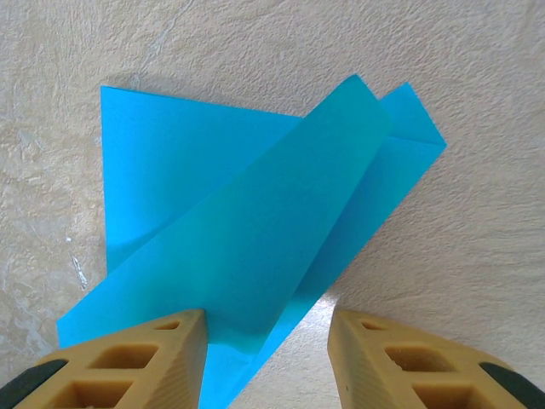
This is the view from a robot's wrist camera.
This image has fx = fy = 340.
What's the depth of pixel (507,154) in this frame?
Around 0.068 meters

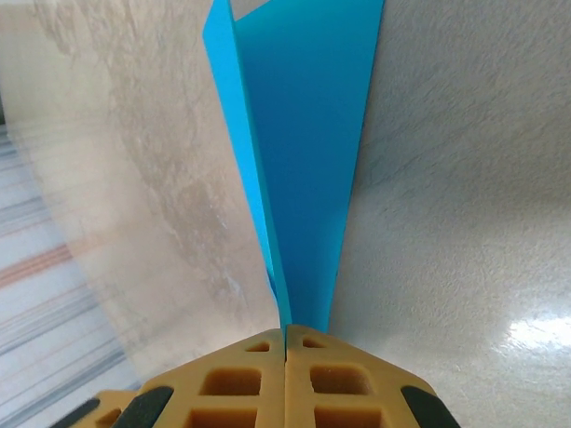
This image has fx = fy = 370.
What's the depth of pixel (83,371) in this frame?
Around 0.650 meters

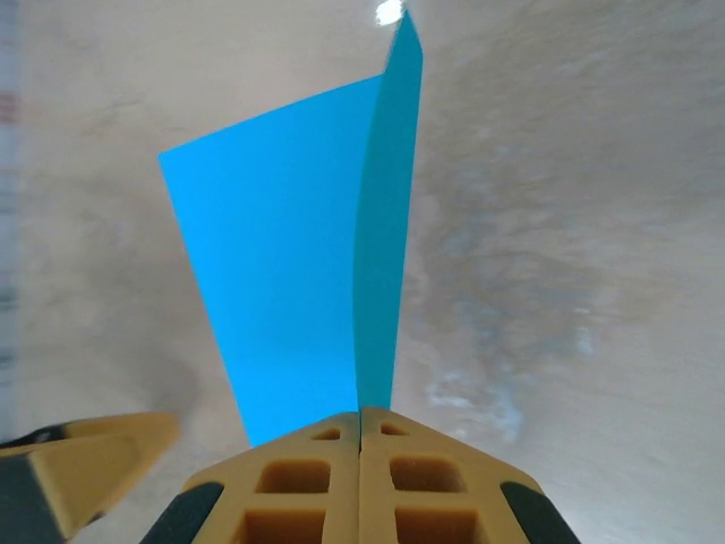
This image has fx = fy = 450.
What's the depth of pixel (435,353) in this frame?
Around 0.202 meters

